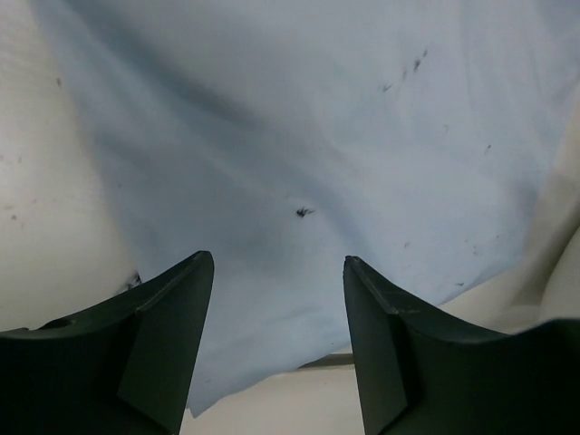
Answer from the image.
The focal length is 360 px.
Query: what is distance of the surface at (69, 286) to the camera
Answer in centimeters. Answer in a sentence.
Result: The z-distance from the camera to the surface at (69, 286) is 20.7cm.
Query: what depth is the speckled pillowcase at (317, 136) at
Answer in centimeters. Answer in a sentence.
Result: The distance between the lens and the speckled pillowcase at (317, 136) is 23.2cm.
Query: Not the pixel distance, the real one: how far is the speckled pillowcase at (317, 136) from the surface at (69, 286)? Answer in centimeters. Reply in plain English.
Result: Straight-line distance, the speckled pillowcase at (317, 136) to the surface at (69, 286): 17.7cm.
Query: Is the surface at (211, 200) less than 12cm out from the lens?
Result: no
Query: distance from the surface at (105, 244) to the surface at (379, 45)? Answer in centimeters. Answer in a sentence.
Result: In the real scene, the surface at (105, 244) and the surface at (379, 45) are separated by 20.3cm, point to point.
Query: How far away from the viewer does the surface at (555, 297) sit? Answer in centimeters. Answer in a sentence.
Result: From where the picture was taken, the surface at (555, 297) is about 48.5cm away.
